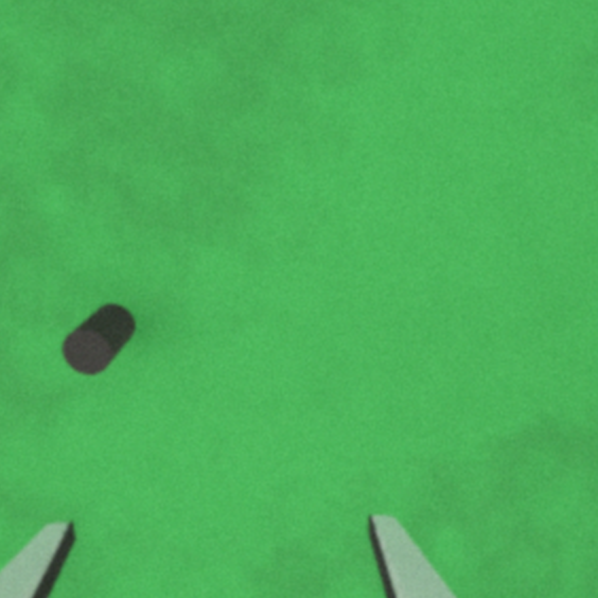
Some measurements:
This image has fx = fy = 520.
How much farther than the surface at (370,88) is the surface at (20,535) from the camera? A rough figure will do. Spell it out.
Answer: five centimetres
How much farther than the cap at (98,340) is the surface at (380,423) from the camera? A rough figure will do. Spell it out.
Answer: five centimetres
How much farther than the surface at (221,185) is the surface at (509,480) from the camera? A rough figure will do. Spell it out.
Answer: four centimetres
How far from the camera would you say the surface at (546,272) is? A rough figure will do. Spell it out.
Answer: twenty-one centimetres
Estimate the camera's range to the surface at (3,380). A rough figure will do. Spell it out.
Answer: twenty-two centimetres
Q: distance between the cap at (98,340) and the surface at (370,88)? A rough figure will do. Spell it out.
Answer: thirteen centimetres
